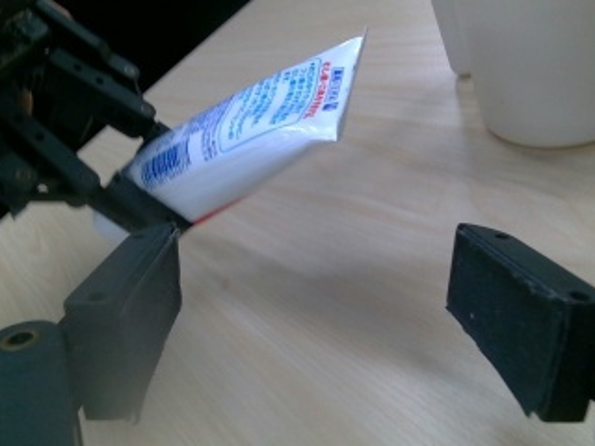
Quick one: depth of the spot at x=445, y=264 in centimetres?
16.9 cm
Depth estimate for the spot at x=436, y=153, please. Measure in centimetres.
21.6 cm
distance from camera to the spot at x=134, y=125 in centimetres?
19.1 cm
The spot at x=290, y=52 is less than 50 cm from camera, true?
Yep
